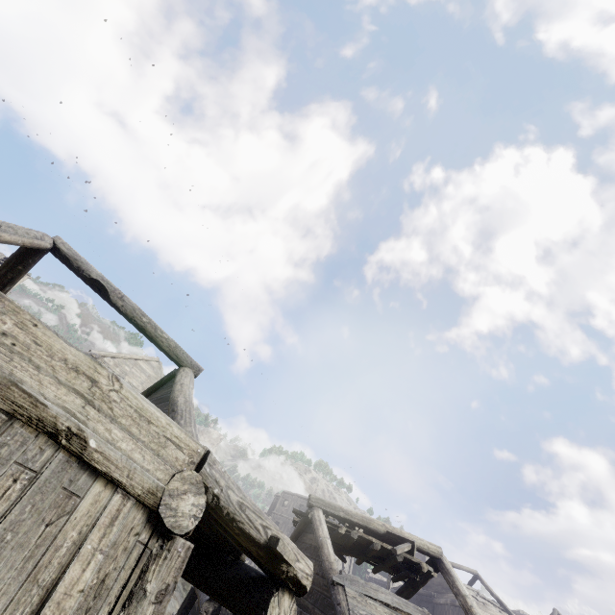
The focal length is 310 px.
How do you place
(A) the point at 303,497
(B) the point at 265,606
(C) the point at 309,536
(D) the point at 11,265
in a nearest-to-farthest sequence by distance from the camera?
(B) the point at 265,606 < (D) the point at 11,265 < (C) the point at 309,536 < (A) the point at 303,497

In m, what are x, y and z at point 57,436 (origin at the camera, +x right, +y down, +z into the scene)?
(-2.47, 1.27, 3.03)

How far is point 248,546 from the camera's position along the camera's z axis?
13.2 ft

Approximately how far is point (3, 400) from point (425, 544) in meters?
13.1

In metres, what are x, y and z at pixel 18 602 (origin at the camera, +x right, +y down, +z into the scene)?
(-2.39, 2.45, 2.55)

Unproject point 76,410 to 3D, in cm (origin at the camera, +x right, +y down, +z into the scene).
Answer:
(-240, 107, 319)

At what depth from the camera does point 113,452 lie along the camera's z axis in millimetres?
3260

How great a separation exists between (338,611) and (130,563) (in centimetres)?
622

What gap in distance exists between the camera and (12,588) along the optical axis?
2.55 meters

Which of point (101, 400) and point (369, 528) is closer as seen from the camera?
point (101, 400)

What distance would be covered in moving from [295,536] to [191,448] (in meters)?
9.81

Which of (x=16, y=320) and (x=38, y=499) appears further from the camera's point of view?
(x=16, y=320)

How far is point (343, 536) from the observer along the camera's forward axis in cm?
1106

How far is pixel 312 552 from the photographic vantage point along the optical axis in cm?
953

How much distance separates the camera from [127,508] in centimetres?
322

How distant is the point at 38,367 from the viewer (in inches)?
124

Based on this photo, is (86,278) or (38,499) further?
(86,278)

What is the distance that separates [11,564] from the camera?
2.59 metres

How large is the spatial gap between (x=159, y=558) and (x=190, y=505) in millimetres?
517

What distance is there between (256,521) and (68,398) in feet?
8.96

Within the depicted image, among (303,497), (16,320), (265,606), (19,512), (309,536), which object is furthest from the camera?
(303,497)

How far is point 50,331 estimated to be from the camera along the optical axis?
331 cm

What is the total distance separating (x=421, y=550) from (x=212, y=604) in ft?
23.0
